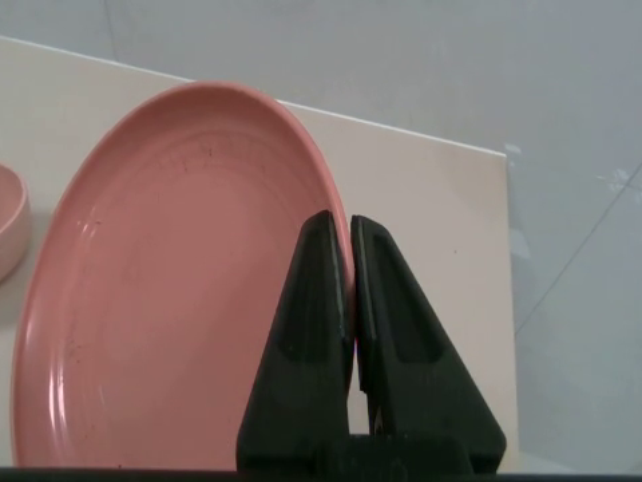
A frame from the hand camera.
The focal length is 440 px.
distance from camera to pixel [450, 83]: 582 mm.
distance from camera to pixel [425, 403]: 76 mm.
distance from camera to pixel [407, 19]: 543 mm.
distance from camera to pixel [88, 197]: 199 mm.
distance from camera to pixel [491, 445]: 70 mm.
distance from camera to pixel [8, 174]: 367 mm.
